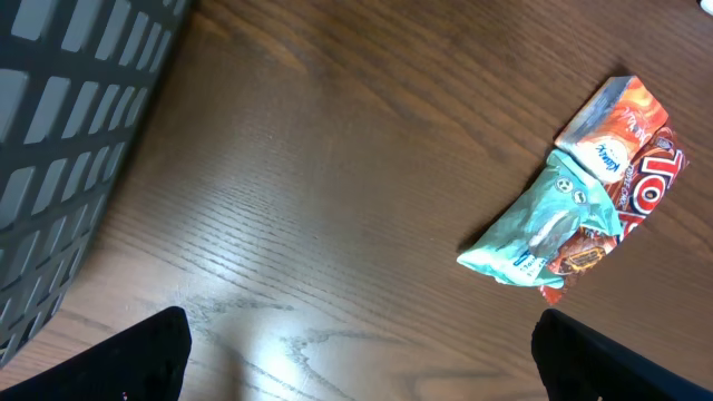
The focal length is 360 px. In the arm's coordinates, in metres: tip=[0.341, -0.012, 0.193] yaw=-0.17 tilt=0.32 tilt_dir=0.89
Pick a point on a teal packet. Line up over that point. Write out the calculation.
Teal packet: at (539, 227)
Spot straight below the gripper: (317, 198)
Gap right in the picture ≈ 0.171 m
Gap up in the picture ≈ -0.018 m
Picture right, in the arm's axes = (cos(yaw), sin(yaw)) = (cos(-0.17), sin(-0.17)) = (0.986, -0.169)
Picture up, in the arm's axes = (-sin(yaw), cos(yaw)) = (0.169, 0.986)
Move = gap right × picture right + gap up × picture up = 0.171 × (0.986, -0.169) + (-0.018) × (0.169, 0.986) = (0.166, -0.047) m
Target = tip + move = (0.341, -0.012) + (0.166, -0.047) = (0.507, -0.059) m
Length of the move = √(0.166² + (-0.047)²) = 0.173 m
Lined up already (within 0.02 m)? 0.173 ≥ 0.02, so no
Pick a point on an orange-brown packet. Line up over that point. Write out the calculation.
Orange-brown packet: at (635, 140)
Spot straight below the gripper: (317, 198)
Gap right in the picture ≈ 0.245 m
Gap up in the picture ≈ 0.050 m
Picture right, in the arm's axes = (cos(yaw), sin(yaw)) = (cos(-0.17), sin(-0.17)) = (0.986, -0.169)
Picture up, in the arm's axes = (-sin(yaw), cos(yaw)) = (0.169, 0.986)
Move = gap right × picture right + gap up × picture up = 0.245 × (0.986, -0.169) + 0.050 × (0.169, 0.986) = (0.250, 0.008) m
Target = tip + move = (0.341, -0.012) + (0.250, 0.008) = (0.591, -0.004) m
Length of the move = √(0.250² + 0.008²) = 0.250 m
Lined up already (within 0.02 m)? 0.250 ≥ 0.02, so no
